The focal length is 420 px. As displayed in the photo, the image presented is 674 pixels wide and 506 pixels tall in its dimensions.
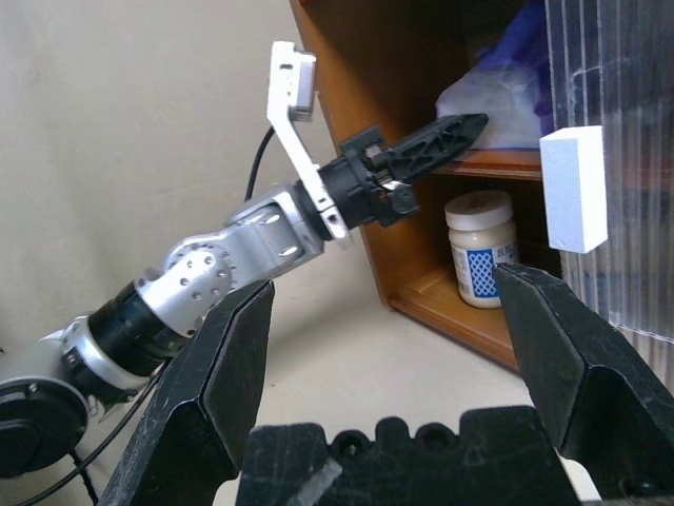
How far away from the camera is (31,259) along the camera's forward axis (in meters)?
0.721

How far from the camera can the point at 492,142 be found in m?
0.301

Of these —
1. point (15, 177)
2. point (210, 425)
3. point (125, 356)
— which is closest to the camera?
point (210, 425)

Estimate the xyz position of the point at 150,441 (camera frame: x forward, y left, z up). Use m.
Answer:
(0.062, 0.028, -0.028)

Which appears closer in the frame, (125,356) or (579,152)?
(579,152)

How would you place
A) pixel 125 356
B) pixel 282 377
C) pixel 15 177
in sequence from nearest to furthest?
1. pixel 125 356
2. pixel 282 377
3. pixel 15 177

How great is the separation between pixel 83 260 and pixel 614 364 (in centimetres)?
85.9

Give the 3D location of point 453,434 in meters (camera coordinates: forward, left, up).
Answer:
(0.060, -0.018, -0.027)

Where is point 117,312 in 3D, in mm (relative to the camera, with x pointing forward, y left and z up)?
(272, 143, -40)

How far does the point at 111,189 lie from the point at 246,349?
2.571ft

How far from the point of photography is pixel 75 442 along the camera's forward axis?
0.265 metres

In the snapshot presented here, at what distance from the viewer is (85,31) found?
2.258 feet

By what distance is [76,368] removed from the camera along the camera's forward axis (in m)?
0.268

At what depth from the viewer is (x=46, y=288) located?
740 mm

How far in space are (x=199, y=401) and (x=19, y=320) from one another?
86.3cm

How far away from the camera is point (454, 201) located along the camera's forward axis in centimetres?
38.0

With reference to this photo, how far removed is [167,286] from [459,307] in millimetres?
259

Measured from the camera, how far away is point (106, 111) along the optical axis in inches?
28.59

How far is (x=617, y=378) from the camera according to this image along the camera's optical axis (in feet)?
0.210

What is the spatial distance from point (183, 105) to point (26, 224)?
34.7 cm

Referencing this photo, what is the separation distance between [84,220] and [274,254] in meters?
0.624

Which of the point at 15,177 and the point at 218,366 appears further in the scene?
the point at 15,177

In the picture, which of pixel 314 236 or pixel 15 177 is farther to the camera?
pixel 15 177
